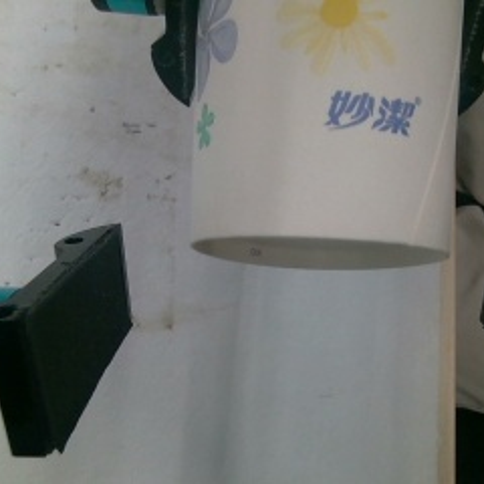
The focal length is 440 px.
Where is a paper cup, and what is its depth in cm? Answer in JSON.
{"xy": [323, 103], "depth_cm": 7.3}
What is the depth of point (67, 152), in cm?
21.3
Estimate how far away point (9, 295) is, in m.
0.074
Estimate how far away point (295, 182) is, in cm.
7.3
